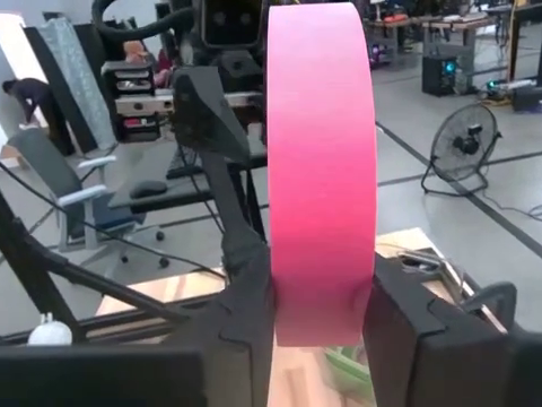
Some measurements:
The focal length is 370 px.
Q: Could you estimate how much farther the surface at (162, 231) is from the camera than the surface at (202, 57), in feet?
A: 8.5
Q: How far is the surface at (202, 57) located from the surface at (298, 26), in feet?
A: 0.7
Q: Which lies at the greater depth: the surface at (89, 145) or the surface at (298, 26)?
A: surface at (89, 145)
